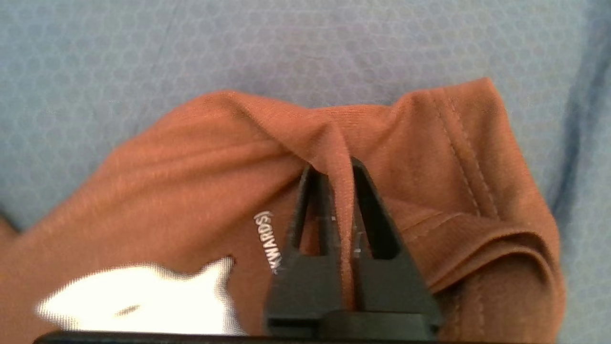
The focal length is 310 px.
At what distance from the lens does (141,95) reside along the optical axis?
0.131 meters

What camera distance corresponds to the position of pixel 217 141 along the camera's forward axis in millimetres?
124

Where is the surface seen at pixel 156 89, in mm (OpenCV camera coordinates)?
(-64, -36, 132)

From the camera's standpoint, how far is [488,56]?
0.472 feet

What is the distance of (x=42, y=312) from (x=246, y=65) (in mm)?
124

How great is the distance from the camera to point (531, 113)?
0.146 metres

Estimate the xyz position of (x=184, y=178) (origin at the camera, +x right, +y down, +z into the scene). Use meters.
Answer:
(-0.047, 0.002, 0.120)

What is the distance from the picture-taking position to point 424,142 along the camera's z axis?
132 millimetres

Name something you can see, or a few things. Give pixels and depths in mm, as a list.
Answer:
- stitched hem (478, 157): 127 mm

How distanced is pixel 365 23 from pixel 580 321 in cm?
17.1

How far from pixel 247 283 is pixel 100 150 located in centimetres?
8.4

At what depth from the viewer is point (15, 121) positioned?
0.407 ft

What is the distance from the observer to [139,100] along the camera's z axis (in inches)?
5.15

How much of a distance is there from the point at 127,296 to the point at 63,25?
0.114 metres

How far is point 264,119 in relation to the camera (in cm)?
11.6
